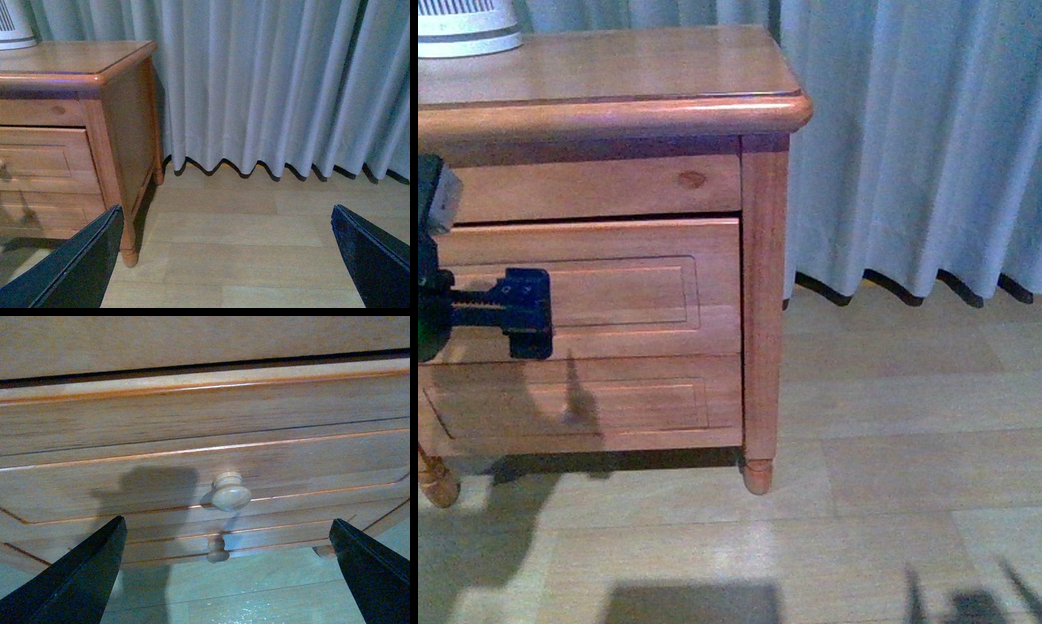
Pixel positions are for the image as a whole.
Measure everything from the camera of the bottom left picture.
Question: How close are the fingertips to the round knob seen at x=231, y=493, distance-wise?
Answer: Approximately 29 mm

